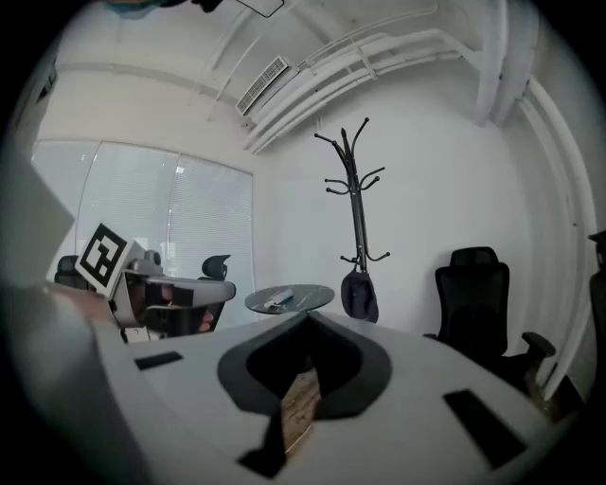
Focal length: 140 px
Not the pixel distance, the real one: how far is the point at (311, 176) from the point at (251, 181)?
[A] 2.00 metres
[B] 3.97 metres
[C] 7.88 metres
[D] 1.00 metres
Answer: [D]
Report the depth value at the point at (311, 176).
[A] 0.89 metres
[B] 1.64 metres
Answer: [B]
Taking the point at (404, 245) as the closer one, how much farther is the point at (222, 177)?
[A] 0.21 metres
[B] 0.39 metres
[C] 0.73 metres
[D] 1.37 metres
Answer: [C]
